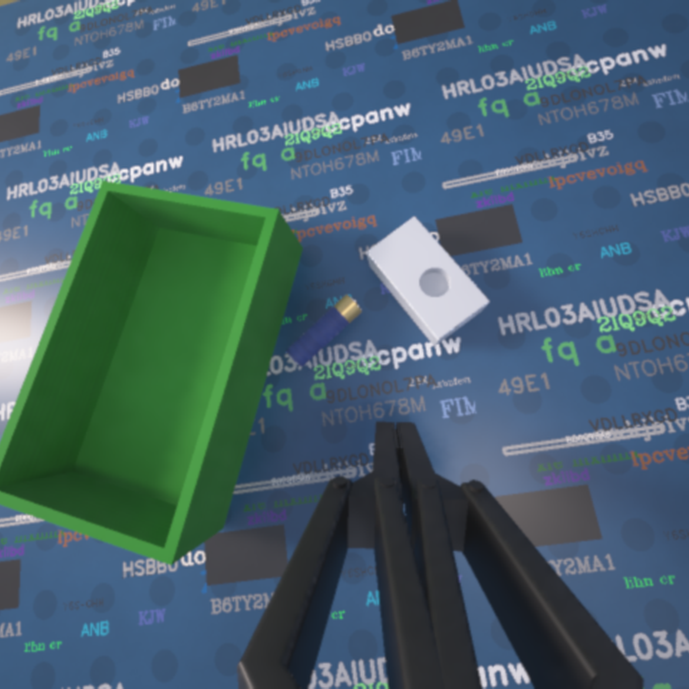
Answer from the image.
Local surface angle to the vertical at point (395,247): 90°
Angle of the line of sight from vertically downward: 14°
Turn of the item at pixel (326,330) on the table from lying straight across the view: 42°
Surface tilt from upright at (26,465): 0°
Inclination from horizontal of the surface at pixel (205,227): 90°
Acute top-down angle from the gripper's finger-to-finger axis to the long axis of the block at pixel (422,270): 52°
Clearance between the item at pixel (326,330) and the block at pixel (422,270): 2 cm
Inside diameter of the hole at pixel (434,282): 2 cm
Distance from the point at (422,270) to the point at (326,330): 7 cm
